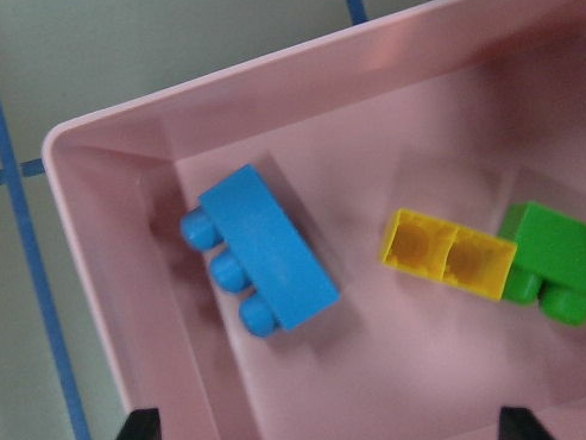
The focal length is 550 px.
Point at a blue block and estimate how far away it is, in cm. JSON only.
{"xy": [266, 256], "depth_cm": 31.7}
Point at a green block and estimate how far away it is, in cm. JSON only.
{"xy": [569, 263], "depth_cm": 30.8}
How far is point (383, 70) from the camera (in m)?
0.31
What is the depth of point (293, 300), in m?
0.32
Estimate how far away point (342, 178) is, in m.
0.35
